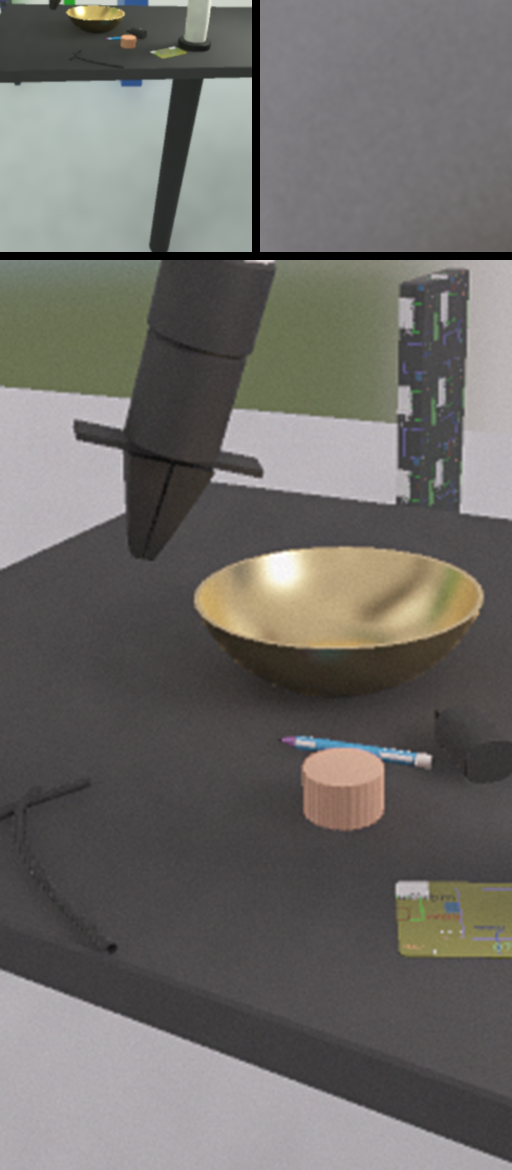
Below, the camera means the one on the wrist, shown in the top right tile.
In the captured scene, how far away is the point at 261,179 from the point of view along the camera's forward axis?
0.192m

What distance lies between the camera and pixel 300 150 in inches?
7.31

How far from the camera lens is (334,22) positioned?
0.174 m

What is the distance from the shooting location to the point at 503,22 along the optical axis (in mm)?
161

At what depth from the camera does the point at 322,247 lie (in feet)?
0.623

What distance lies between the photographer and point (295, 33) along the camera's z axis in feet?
0.585

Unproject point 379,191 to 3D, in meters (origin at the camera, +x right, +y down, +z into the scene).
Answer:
(-0.003, 0.031, 0.181)

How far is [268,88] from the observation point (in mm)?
185

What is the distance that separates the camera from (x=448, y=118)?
171mm

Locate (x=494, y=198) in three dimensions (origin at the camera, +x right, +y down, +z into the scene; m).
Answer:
(0.046, 0.031, 0.171)

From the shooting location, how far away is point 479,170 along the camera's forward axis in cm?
17.1
